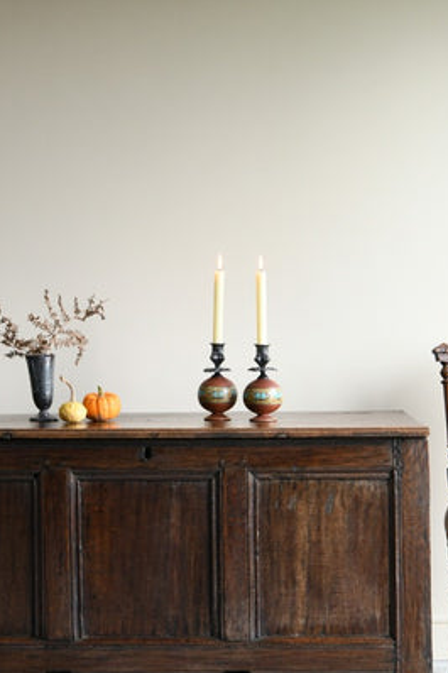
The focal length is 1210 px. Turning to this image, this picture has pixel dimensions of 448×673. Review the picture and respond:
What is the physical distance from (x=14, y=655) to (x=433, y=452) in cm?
150

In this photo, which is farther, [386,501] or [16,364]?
[16,364]

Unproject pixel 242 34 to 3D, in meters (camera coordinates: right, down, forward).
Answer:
(0.06, -0.97, 3.92)

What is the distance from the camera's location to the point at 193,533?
128 inches

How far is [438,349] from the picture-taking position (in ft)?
11.9

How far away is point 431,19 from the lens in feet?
12.9

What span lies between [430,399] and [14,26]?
181 centimetres

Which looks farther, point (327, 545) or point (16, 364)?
point (16, 364)

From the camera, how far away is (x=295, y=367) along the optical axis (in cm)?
392

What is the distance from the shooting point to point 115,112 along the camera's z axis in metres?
3.92

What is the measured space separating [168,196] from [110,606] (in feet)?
4.45

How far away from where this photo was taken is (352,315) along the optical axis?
392 centimetres

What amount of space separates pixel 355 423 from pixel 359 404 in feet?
1.96

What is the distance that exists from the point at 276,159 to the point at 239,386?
740 millimetres

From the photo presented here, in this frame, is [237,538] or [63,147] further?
[63,147]

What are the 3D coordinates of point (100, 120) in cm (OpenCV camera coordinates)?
(-40, -70, 392)

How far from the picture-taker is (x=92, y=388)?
391 centimetres

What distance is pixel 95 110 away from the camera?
3918 millimetres

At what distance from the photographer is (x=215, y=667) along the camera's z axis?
323 centimetres

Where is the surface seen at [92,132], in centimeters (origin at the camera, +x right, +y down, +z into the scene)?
(-43, -66, 392)

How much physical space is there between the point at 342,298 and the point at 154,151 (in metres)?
0.77
